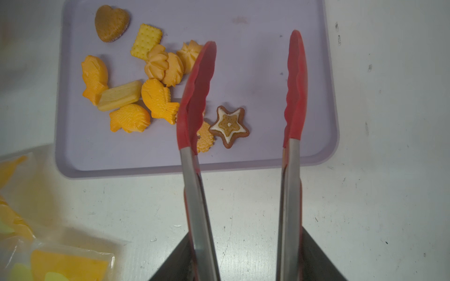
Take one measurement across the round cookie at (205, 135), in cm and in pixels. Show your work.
Real size: about 3.7 cm
Edges: (205, 151), (206, 122)
Size in the image = sqrt((206 - 205)^2 + (151 - 122)^2) = 29 px
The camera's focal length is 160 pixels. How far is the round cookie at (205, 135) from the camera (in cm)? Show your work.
Depth = focal length * real size / size in the image = 160 * 3.7 / 29 = 20.4 cm
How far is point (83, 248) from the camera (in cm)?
21.6
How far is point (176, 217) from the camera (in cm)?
21.1
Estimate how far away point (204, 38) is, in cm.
23.5
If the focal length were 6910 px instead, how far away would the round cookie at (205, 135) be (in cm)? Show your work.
Depth = focal length * real size / size in the image = 6910 * 3.7 / 29 = 881.6 cm
